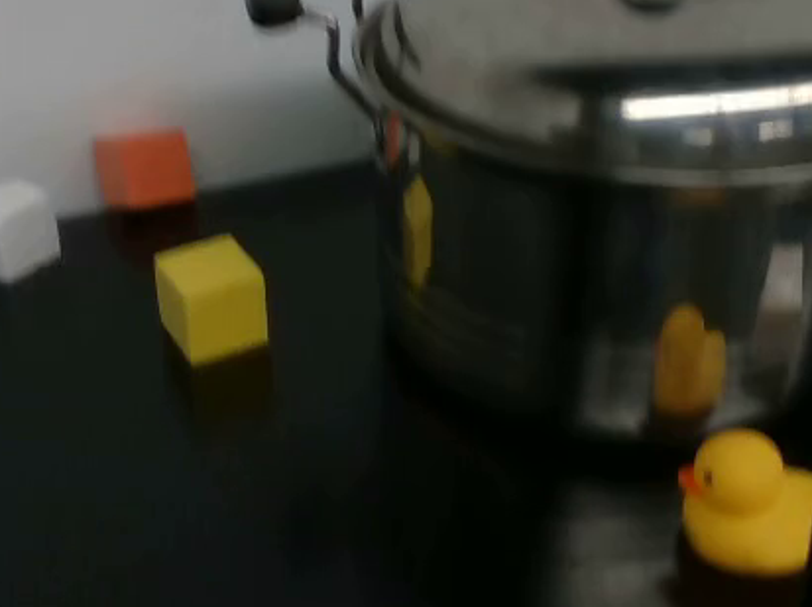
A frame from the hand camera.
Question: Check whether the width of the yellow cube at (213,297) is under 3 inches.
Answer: Yes

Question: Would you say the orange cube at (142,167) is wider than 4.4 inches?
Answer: No

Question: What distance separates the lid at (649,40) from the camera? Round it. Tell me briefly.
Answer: Looking through the camera, the lid at (649,40) is about 16 inches away.

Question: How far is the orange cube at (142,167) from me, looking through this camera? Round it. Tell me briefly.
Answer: From the lens, the orange cube at (142,167) is about 24 inches away.

